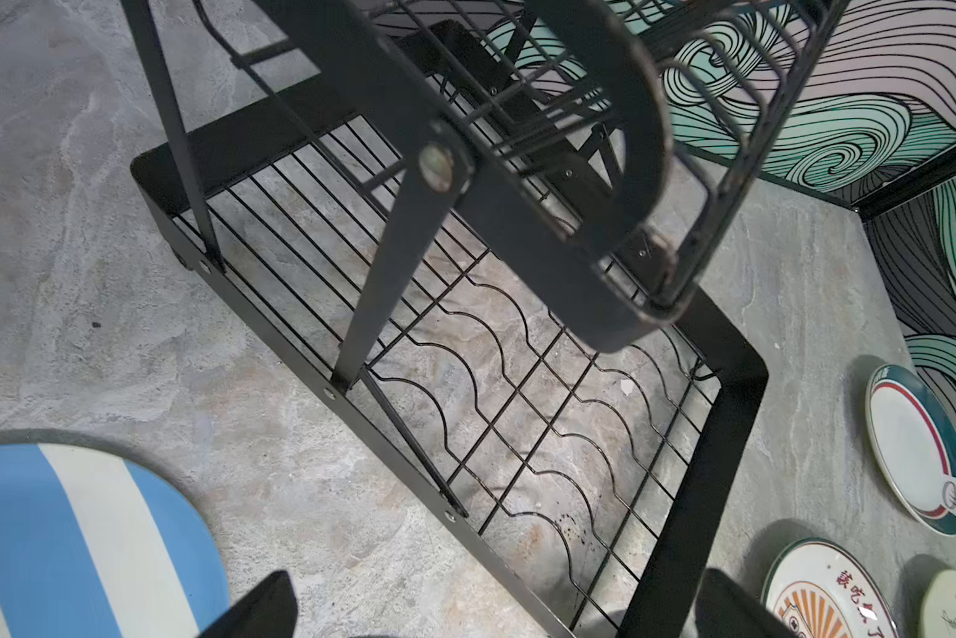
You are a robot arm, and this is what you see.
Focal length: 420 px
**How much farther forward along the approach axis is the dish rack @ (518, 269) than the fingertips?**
25 mm

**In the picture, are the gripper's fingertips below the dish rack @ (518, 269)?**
yes

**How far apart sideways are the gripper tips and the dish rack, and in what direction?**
5 mm right

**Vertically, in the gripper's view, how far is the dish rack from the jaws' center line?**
61 mm up

